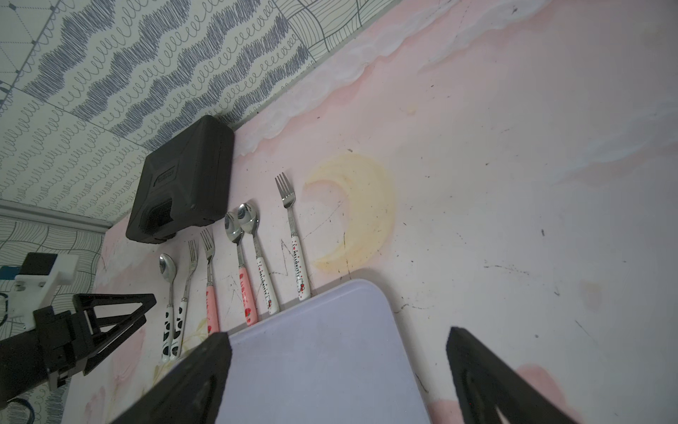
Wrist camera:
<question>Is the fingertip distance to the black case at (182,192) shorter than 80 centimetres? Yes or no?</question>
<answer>yes</answer>
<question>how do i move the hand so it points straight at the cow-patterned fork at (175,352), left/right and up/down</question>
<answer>That's 26.7 centimetres left and 28.5 centimetres down.</answer>
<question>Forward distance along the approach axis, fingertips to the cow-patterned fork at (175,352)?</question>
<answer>I'd say 18.6 centimetres.</answer>
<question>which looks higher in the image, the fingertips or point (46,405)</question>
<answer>The fingertips are higher in the image.</answer>
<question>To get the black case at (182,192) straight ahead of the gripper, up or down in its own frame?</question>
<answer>Go down.</answer>
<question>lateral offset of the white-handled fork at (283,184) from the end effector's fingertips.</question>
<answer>About 8.6 centimetres left, I think.</answer>
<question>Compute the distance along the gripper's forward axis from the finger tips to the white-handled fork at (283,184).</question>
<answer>Roughly 29.1 centimetres ahead of the tips.</answer>
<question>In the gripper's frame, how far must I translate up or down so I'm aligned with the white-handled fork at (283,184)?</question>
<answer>It's 5.0 centimetres down.</answer>
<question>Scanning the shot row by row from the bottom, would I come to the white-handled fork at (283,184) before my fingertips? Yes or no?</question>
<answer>No.</answer>
